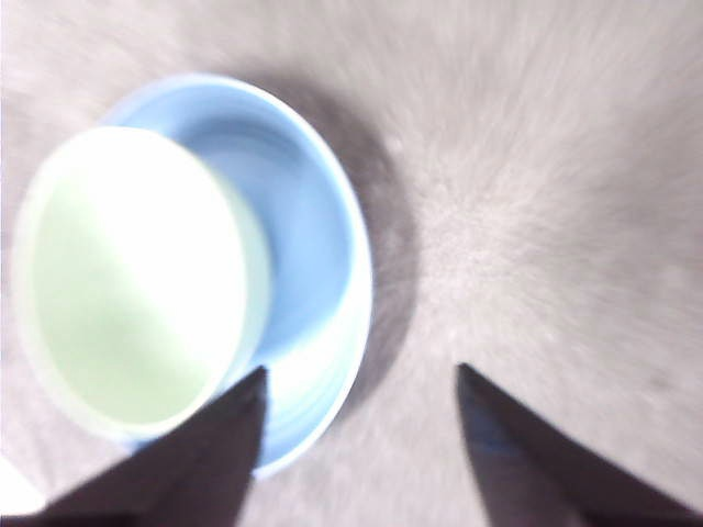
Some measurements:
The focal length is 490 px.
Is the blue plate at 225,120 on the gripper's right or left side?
Left.
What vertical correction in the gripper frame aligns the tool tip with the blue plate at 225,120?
49 millimetres up.
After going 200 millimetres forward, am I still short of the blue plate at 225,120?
No.
